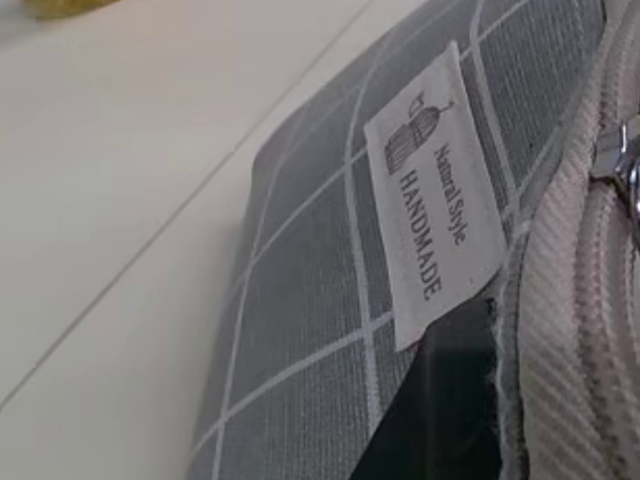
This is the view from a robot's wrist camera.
Operator: I'd like to know which is nearer the camera: the small white label at (435, 200) or point (341, 100).
Robot: The small white label at (435, 200)
Operator: How far back from the lens is point (400, 48) (inches)? Roughly is fine.
Robot: 7 inches
Operator: Give me the range from the camera to point (146, 441). In inches, please. Roughly is fine.
Robot: 8 inches
Operator: Checking: how far is point (19, 356) from my camera right now (inches)? Roughly is fine.
Robot: 10 inches
Operator: So how far is point (400, 48) from the small white label at (435, 200) (inches)? Roughly is fine.
Robot: 2 inches
